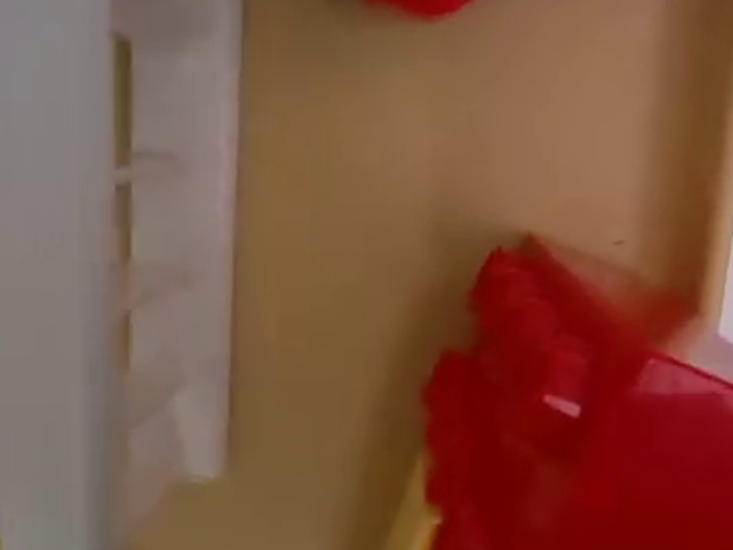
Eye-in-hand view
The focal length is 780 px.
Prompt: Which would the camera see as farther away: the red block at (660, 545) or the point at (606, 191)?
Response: the point at (606, 191)

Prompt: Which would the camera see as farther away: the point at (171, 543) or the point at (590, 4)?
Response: the point at (171, 543)

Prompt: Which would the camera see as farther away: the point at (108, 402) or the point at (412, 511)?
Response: the point at (412, 511)

